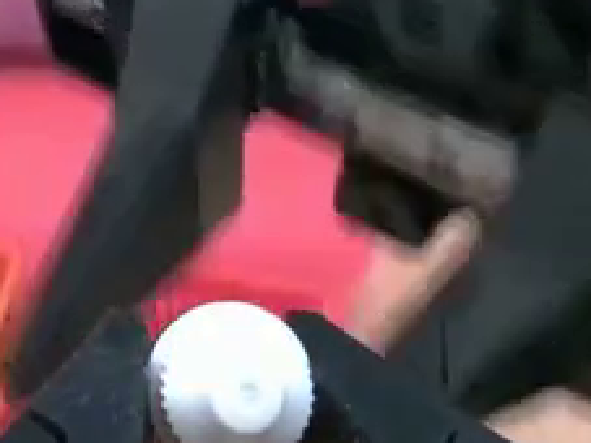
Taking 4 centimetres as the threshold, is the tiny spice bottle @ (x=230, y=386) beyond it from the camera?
Yes.

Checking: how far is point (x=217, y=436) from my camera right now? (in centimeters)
About 8.1 centimetres.

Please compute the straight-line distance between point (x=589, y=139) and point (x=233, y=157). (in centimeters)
About 6.4 centimetres.

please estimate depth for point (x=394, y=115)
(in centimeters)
About 16.0 centimetres.

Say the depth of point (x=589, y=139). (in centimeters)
About 12.6 centimetres.

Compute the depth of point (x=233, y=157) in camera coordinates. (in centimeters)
About 16.3 centimetres.

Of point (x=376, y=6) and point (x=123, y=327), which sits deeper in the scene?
Point (x=376, y=6).

